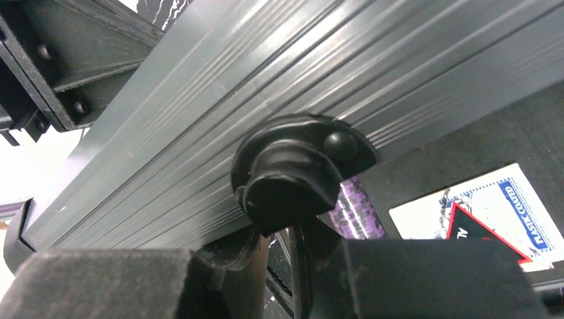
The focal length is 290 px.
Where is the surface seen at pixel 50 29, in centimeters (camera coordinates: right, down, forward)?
(-10.6, -6.1, 13.0)

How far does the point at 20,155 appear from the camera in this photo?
548 mm

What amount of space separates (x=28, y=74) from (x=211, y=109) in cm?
11.7

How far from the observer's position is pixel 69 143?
60.3 centimetres

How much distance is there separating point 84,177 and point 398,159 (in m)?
0.20

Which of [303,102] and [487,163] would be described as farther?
[487,163]

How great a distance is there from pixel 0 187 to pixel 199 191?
28.00 inches

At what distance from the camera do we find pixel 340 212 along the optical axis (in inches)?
9.63

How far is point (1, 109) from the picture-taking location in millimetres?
124

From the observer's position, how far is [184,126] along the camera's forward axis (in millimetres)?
69

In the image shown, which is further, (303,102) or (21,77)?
(21,77)

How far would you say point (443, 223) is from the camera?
20.7cm

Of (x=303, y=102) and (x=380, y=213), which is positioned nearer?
(x=303, y=102)

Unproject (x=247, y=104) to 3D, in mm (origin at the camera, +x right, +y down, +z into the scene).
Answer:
(-7, -12, 61)

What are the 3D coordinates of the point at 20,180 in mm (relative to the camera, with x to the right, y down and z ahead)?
(-530, 36, 576)

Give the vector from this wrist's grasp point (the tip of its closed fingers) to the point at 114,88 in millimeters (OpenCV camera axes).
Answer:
(-82, -58, 4)

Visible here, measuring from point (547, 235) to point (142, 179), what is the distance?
23.3cm

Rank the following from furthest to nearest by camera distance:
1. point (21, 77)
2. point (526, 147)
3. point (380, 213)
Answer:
point (380, 213) → point (526, 147) → point (21, 77)

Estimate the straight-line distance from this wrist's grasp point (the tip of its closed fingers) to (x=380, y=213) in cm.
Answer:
12.8

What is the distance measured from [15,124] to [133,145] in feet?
0.31

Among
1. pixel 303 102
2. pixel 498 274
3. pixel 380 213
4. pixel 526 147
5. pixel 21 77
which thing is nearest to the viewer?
pixel 498 274

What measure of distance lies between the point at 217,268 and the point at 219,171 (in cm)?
3.5

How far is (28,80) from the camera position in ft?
0.42

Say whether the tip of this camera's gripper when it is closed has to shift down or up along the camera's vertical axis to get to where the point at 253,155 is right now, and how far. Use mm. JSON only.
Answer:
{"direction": "up", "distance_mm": 19}

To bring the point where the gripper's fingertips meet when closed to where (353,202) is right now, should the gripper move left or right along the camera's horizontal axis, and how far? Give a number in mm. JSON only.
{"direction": "right", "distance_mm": 67}

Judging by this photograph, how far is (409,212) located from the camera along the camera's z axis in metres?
0.22

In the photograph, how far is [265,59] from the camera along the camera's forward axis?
0.178 ft
